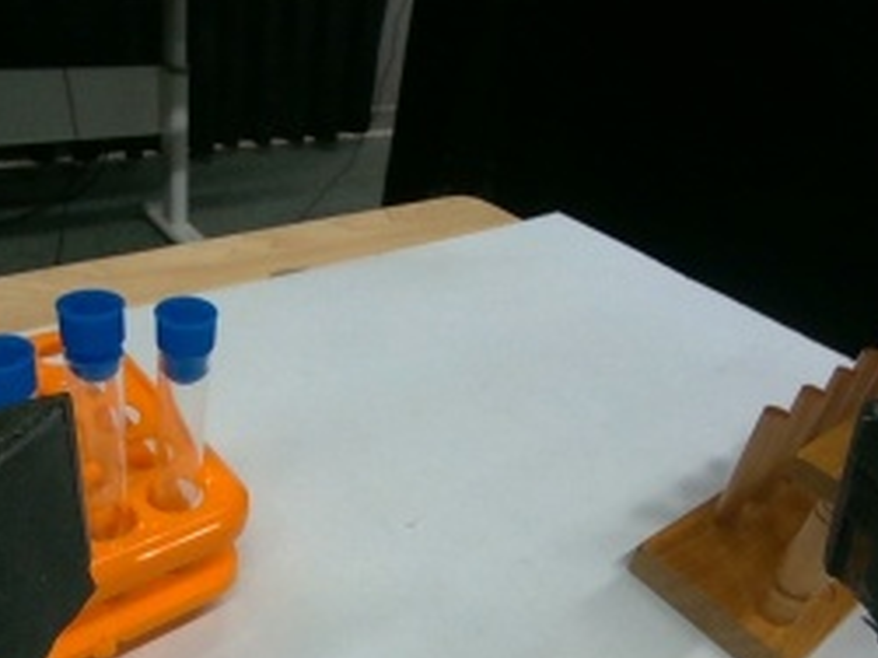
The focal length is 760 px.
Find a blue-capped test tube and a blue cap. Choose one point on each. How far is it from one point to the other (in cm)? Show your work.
Blue-capped test tube: pixel (187, 316), depth ≈ 20.0 cm
Blue cap: pixel (89, 309), depth ≈ 18.6 cm
Offset in the image plane ≈ 2.0 cm
Depth offset = 20.0 - 18.6 = 1.4 cm
Total distance = √(offset in the image plane² + depth offset²) = √(2.0² + 1.4²) = 2.4 cm
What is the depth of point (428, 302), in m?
0.472
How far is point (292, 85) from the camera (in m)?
2.415
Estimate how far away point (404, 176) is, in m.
1.583
